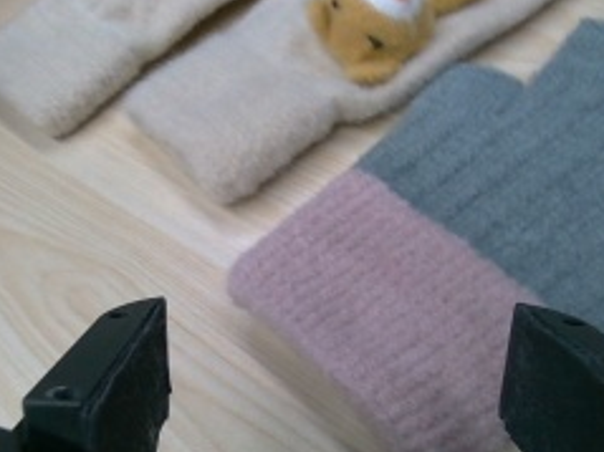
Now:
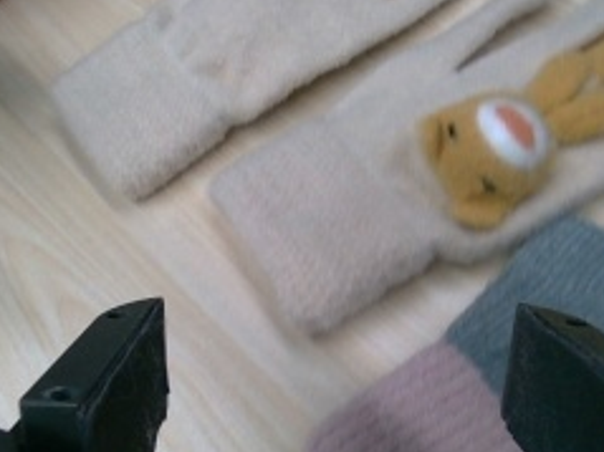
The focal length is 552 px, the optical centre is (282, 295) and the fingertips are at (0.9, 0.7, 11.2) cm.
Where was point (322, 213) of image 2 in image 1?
[229, 95]
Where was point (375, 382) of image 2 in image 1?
[289, 213]
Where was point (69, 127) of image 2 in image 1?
out of view
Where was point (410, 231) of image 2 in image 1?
[310, 92]
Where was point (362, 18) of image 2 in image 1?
out of view
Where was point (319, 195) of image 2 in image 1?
[225, 84]
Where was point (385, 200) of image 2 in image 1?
[286, 78]
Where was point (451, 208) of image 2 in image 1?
[346, 72]
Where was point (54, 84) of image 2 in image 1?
out of view
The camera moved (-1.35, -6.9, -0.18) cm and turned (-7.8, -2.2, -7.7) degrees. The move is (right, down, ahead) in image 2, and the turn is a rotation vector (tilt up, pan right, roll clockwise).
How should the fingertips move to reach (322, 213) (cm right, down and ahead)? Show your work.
In image 1: (229, 95)
Lens distortion: small
Without the rotation = (229, 95) rotated by (7.8, 2.2, 7.7) degrees = (282, 1)
Shift in y = 1 − 213 = -212 px
Pixels from centre = 1 − 295 = -294 px
Depth = (focal length × move down − pixels from centre × move ahead) ÷ shift = (552 × (-6.9) − (-294) × (-0.18)) ÷ (-212) = (-3808.8 − 52.92) ÷ (-212) = -3861.72 ÷ (-212) = 18.2 cm
Right of the camera = (x − centre x) × depth ÷ focal length = (322 − 282) × 18.2 ÷ 552 = 1.3 cm
Down from the camera = (y − centre y) × depth ÷ focal length = (213 − 295) × 18.2 ÷ 552 = -2.7 cm
Offset = (right, down, depth) − fingertips = (1.3, -2.7, 18.2) − (0.9, 0.7, 11.2) = (0.4, -3.4, 7.0) cm
Would closing now pinch that exact spot? no
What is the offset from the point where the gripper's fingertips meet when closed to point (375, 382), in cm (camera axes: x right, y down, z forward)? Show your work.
In image 1: (289, 213)
Lens distortion: small
Without the rotation = (289, 213) rotated by (7.8, 2.2, 7.7) degrees = (327, 137)
Shift in y = 137 − 382 = -245 px
Pixels from centre = 137 − 295 = -158 px
Depth = (focal length × move down − pixels from centre × move ahead) ÷ shift = (552 × (-6.9) − (-158) × (-0.18)) ÷ (-245) = (-3808.8 − 28.44) ÷ (-245) = -3837.24 ÷ (-245) = 15.7 cm
Right of the camera = (x − centre x) × depth ÷ focal length = (375 − 282) × 15.7 ÷ 552 = 2.6 cm
Down from the camera = (y − centre y) × depth ÷ focal length = (382 − 295) × 15.7 ÷ 552 = 2.5 cm
Offset = (right, down, depth) − fingertips = (2.6, 2.5, 15.7) − (0.9, 0.7, 11.2) = (1.7, 1.8, 4.5) cm
Would closing now pinch that exact spot? no
